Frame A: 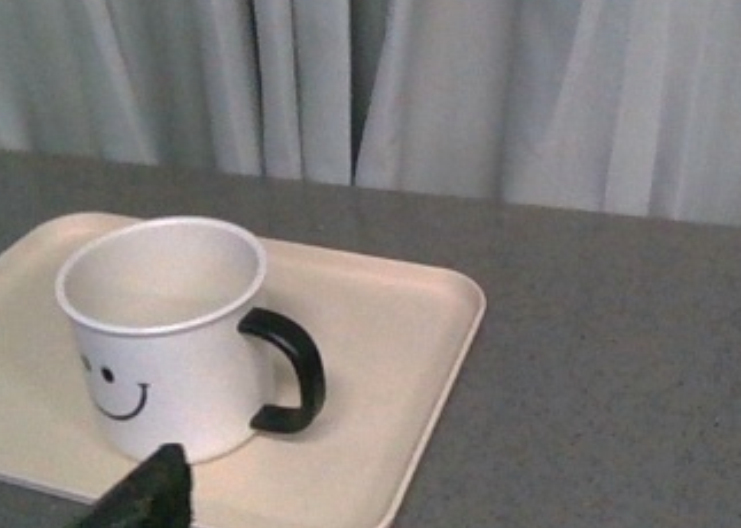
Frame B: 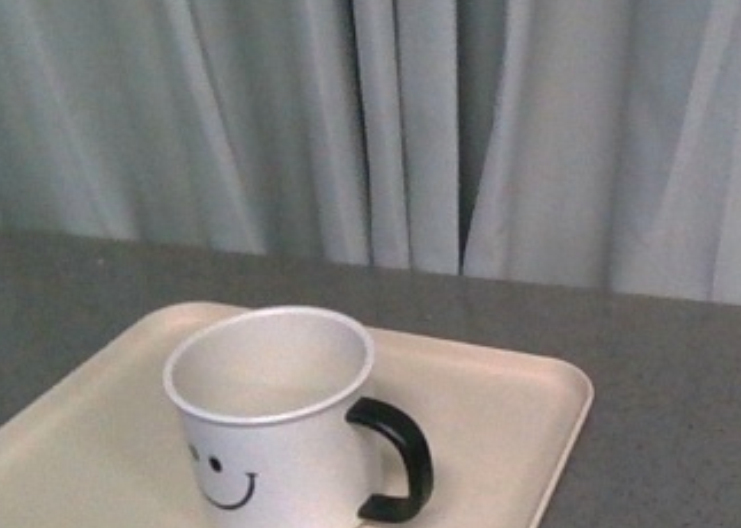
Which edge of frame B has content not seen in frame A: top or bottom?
top
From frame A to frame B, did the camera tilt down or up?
up
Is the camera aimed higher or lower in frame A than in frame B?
lower
